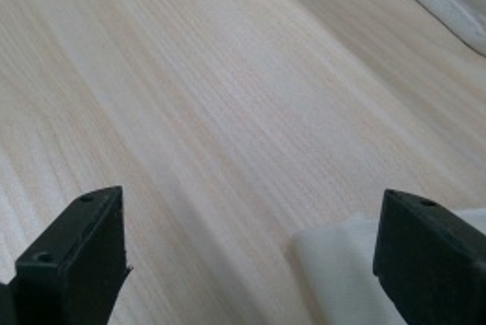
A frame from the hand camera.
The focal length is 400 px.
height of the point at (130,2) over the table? 0.0 cm.
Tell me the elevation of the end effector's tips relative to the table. 2.5 cm.
